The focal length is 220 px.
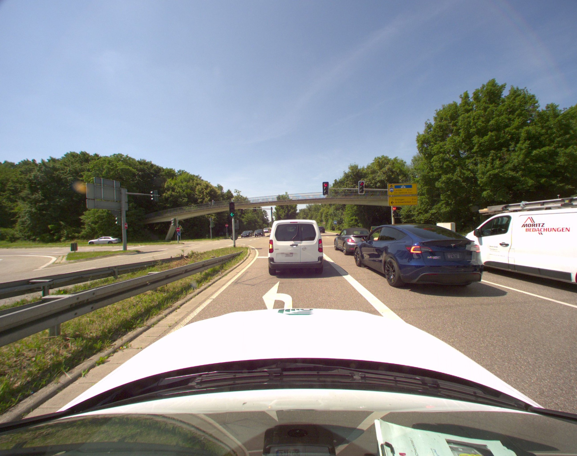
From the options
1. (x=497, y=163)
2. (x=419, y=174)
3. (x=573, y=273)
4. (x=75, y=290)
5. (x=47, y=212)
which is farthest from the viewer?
(x=47, y=212)

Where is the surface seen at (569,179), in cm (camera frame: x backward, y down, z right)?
(-1797, -387, 2302)

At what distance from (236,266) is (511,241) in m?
8.83

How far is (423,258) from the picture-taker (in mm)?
4765

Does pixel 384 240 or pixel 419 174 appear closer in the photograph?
pixel 384 240

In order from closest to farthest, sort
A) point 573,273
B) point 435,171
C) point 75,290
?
1. point 573,273
2. point 75,290
3. point 435,171

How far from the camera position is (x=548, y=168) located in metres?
15.6

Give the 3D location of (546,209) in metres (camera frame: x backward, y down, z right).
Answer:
(-5.70, -0.44, 6.70)

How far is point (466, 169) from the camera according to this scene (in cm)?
2155

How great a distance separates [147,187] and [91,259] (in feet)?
139

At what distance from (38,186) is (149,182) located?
68.1 feet

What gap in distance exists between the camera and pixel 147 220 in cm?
4848

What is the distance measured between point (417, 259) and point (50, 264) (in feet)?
69.1

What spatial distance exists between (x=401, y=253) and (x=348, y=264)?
3809 mm

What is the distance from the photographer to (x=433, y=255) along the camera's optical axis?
4.73 metres

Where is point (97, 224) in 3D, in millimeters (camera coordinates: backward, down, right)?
(-42749, -494, -38592)

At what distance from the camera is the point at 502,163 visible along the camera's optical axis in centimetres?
1703

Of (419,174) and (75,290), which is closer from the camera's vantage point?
(75,290)

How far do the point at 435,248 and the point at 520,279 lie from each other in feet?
11.9

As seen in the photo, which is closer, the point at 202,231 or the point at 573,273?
the point at 573,273

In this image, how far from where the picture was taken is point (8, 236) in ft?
153

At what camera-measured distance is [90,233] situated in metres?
43.6

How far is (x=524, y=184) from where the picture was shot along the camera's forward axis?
16.7 m
